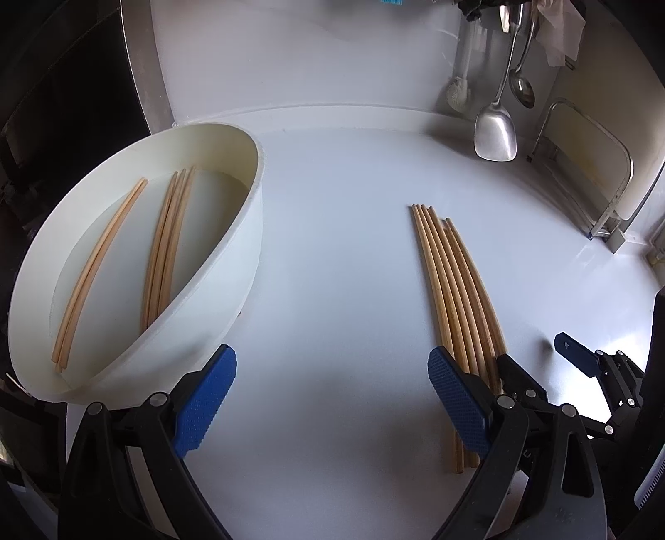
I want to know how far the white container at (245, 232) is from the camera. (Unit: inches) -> Around 5.0 in.
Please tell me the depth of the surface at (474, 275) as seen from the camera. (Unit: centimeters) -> Around 19.8 cm.
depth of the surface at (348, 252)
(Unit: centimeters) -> Around 21.2 cm.
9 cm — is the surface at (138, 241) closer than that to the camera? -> No.
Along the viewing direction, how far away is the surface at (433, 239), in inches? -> Around 8.6 in.
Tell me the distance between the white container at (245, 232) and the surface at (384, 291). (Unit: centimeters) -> Around 11.1 cm.
